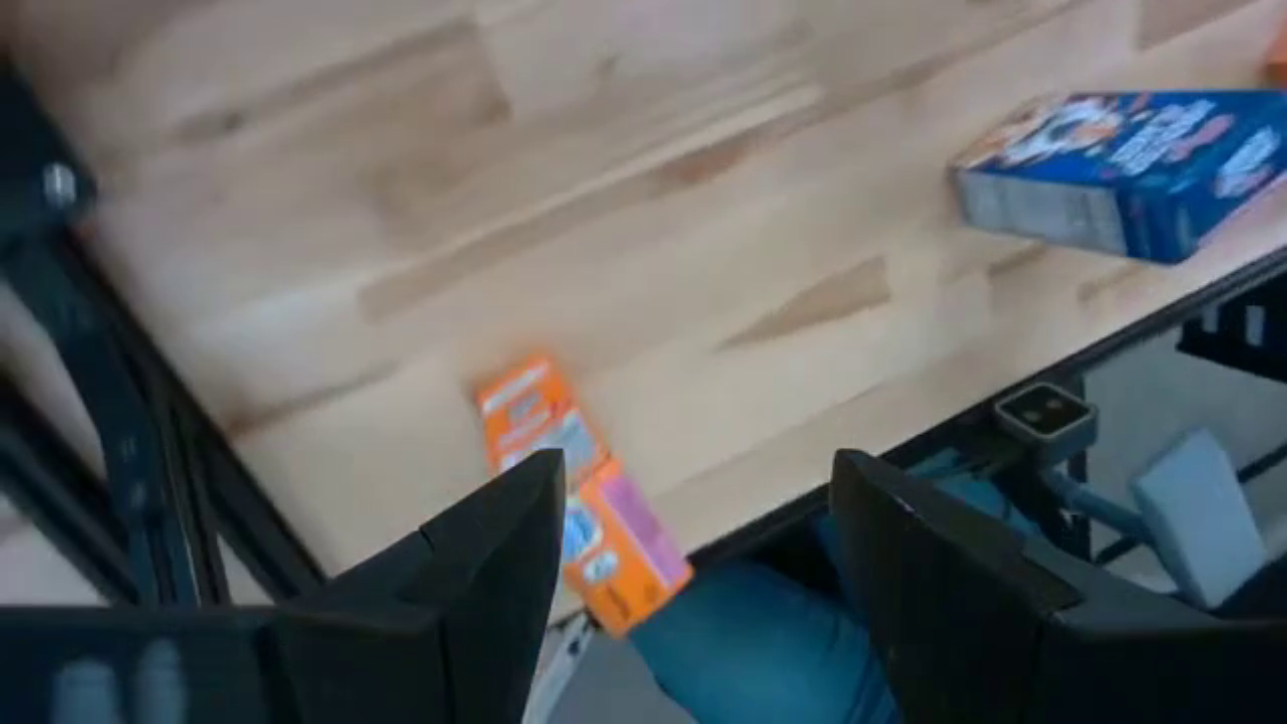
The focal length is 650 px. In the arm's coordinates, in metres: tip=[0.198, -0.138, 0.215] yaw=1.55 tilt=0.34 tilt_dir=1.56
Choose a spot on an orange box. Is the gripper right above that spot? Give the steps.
Orange box: pixel (580, 493)
Going straight down, the gripper lands at: (509, 254)
Offset right in the image ~ 0.002 m
Offset up in the image ~ -0.065 m
Image right, in the arm's axes = (cos(yaw), sin(yaw)) = (cos(1.55), sin(1.55)) = (0.021, 1.000)
Image up, in the arm's axes = (-sin(yaw), cos(yaw)) = (-1.000, 0.021)
Move = offset right * image right + offset up * image up = 0.002 * (0.021, 1.000) + (-0.065) * (-1.000, 0.021) = (0.065, 0.001) m
Target = tip + move = (0.198, -0.138) + (0.065, 0.001) = (0.263, -0.137) m
Distance to move = sqrt(0.065**2 + 0.001**2) = 0.065 m
Lined up (within 0.02 m)? 0.065 >= 0.02, so no
